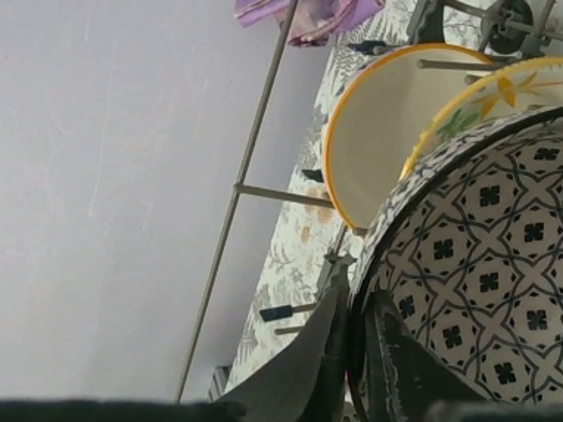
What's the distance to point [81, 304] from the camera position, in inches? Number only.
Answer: 31.3
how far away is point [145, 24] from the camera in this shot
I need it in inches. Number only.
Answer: 25.7
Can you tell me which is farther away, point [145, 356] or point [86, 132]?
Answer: point [145, 356]
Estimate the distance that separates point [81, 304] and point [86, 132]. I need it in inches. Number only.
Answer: 9.4
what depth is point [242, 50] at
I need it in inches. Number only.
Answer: 27.2
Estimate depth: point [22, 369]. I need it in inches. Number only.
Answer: 32.1
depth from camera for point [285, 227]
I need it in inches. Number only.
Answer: 28.3
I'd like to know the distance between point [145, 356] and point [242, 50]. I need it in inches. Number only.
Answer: 18.0
